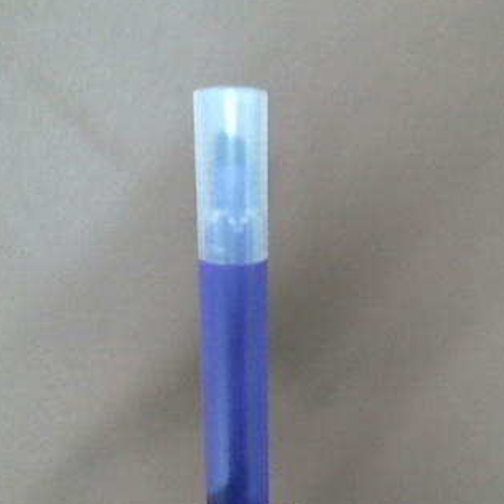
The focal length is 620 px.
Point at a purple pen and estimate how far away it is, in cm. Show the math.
Position in the image: (233, 405)
Opposite edges: (201, 366), (267, 365)
Size in the image = √((267 − 201)² + (366 − 365)²) = 66 px
Physical size ≈ 1.5 cm
Depth = focal length × physical size ÷ size in the image = 620 × 1.5 ÷ 66 = 14.1 cm
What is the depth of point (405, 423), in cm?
30.6
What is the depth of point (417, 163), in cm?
27.5
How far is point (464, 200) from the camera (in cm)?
28.2
